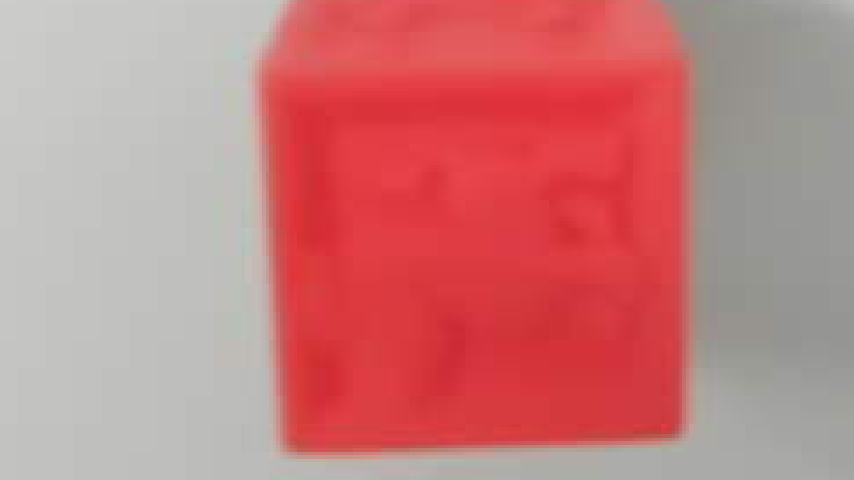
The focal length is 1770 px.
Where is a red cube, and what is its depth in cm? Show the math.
Position in the image: (474, 138)
Edge pixels: (271, 219), (684, 204)
Size in pixels = √((684 − 271)² + (219 − 204)²) = 413 px
Real size ≈ 5.3 cm
Distance = focal length × real size / size in pixels = 1770 × 5.3 / 413 = 22.7 cm
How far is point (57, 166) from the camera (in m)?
0.330
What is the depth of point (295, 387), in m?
0.232
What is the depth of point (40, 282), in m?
0.336
